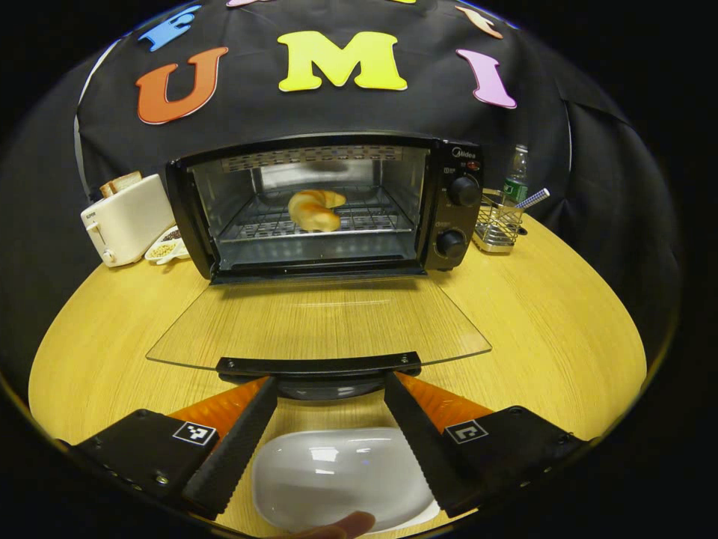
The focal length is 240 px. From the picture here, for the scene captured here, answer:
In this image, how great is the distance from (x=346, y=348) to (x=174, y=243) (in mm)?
381

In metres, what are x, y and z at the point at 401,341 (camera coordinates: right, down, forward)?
(0.041, 0.077, 0.215)

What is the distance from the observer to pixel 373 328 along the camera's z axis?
229 mm

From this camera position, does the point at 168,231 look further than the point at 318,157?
Yes

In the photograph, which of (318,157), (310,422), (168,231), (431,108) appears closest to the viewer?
(310,422)

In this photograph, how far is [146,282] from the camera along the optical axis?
273 mm

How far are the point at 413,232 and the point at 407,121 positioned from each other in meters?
0.465

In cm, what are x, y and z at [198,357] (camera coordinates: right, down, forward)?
(-15.8, 10.0, 18.4)

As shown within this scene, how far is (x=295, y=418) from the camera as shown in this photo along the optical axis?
147 millimetres

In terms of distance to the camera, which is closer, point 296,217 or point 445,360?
point 445,360

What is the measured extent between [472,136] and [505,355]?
65.6 cm

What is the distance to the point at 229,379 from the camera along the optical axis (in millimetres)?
135

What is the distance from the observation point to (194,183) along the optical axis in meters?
0.184

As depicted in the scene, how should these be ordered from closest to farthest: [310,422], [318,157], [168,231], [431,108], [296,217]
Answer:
1. [310,422]
2. [318,157]
3. [296,217]
4. [168,231]
5. [431,108]

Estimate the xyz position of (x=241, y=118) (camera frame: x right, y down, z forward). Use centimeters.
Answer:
(-27.8, -43.6, 43.2)

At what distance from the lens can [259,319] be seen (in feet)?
0.770

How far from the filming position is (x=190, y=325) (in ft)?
0.713

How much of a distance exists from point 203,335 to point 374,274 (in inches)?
8.09

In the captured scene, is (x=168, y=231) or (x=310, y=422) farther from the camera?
(x=168, y=231)

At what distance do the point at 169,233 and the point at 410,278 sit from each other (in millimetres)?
469

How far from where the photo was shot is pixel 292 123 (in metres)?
0.470

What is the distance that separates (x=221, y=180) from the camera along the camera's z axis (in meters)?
0.242

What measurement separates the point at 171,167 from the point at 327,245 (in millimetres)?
200
